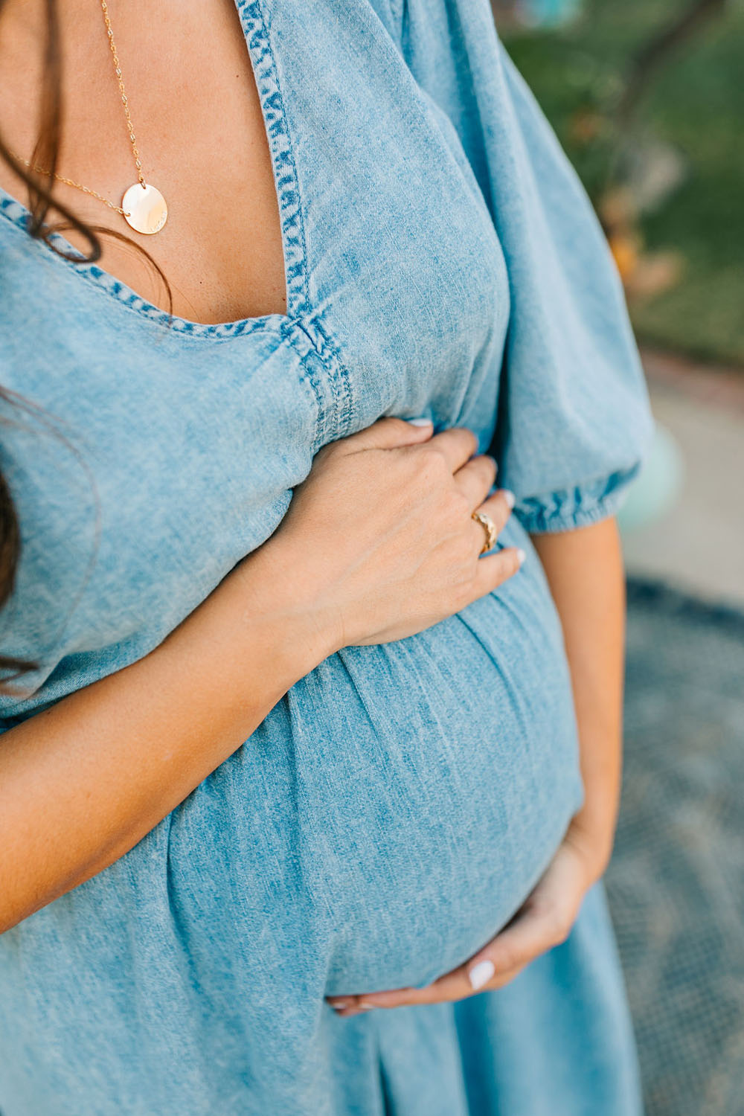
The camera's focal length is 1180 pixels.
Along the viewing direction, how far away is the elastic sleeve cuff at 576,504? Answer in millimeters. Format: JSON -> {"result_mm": 897}
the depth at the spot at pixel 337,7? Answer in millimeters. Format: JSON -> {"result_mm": 711}
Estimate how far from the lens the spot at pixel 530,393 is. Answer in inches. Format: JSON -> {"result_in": 32.3}
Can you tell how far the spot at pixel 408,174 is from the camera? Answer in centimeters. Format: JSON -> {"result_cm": 72.0}
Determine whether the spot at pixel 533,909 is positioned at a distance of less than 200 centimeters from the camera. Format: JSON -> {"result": true}
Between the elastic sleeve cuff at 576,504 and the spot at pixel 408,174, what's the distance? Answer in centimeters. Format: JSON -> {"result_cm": 29.4}
